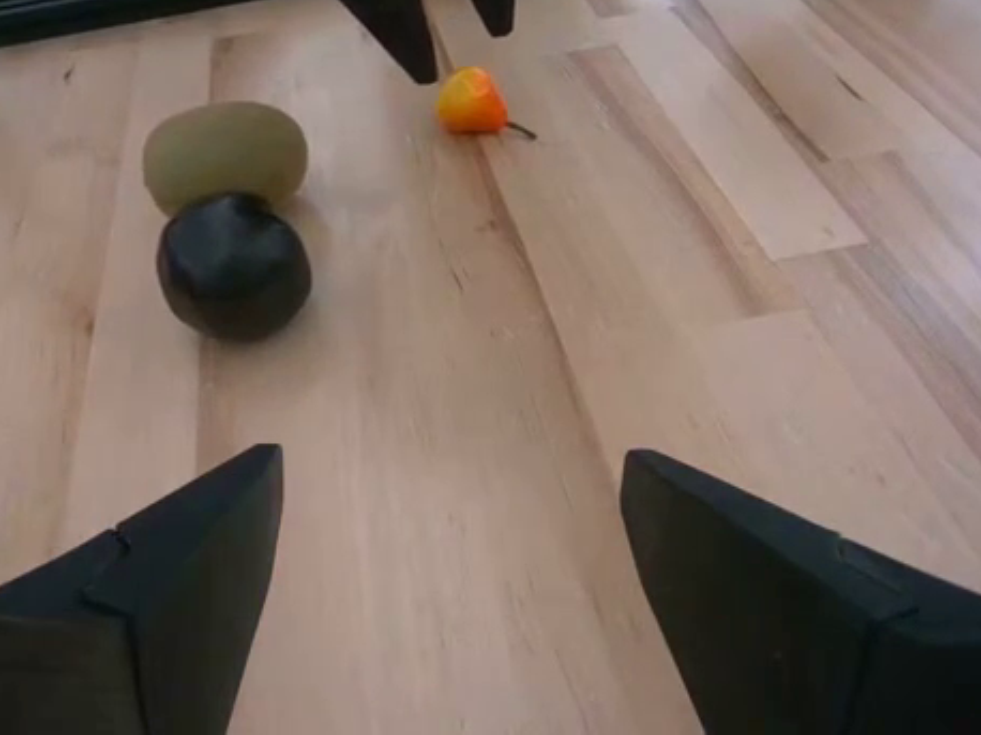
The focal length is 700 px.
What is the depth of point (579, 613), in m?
0.202
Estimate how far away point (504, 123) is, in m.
0.345
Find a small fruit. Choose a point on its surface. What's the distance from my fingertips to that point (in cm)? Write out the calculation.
Where the fingertips would meet: pixel (468, 473), depth ≈ 10.9 cm
Small fruit: pixel (230, 251), depth ≈ 24.8 cm
Ahead = object depth - fingertip depth = 24.8 - 10.9 = 13.9 cm
Right of the fingertips ≈ -7.1 cm
Down from the fingertips ≈ -5.5 cm
Total distance = √(ahead² + right² + down²) = √(13.9² + (-7.1)² + (-5.5)²) = 16.5 cm
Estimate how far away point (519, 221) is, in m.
0.306
